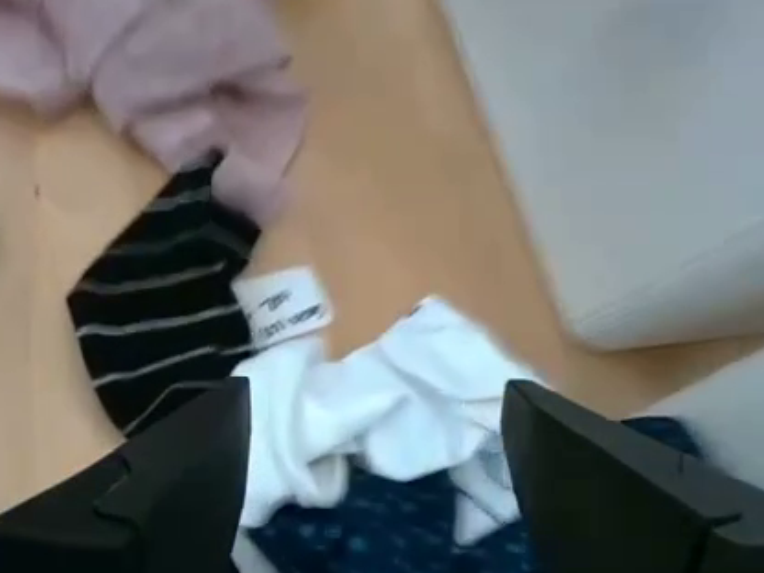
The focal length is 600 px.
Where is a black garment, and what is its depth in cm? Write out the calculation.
Position in the image: (157, 313)
Endpoints: (80, 345), (250, 252)
Size in the image = √((250 - 80)² + (345 - 252)²) = 194 px
Real size ≈ 9.3 cm
Depth = focal length · real size / size in the image = 600 · 9.3 / 194 = 28.8 cm
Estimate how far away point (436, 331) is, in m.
0.292
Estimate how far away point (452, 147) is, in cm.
38.6
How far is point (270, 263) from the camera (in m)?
0.312
